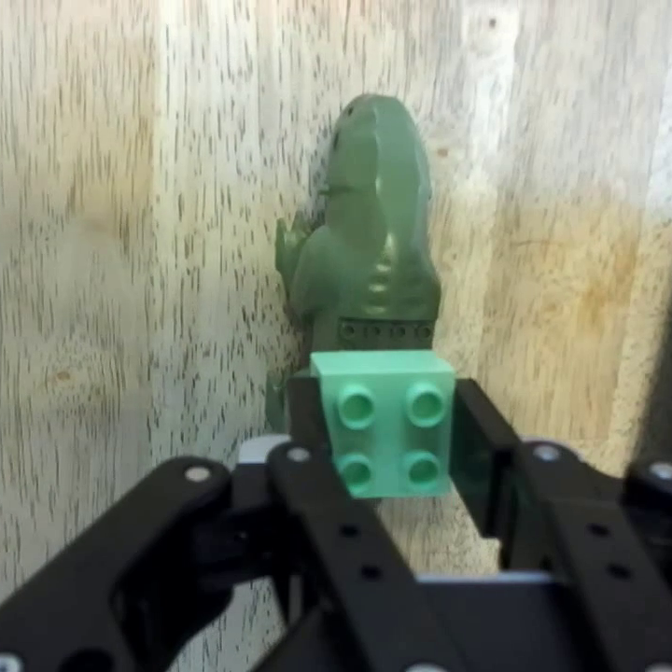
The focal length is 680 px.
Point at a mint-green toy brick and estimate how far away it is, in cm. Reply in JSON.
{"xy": [387, 388], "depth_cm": 16.0}
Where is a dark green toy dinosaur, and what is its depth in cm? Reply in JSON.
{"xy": [354, 262], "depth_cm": 19.6}
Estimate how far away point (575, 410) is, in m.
0.28
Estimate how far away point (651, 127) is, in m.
0.26
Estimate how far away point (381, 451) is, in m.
0.16
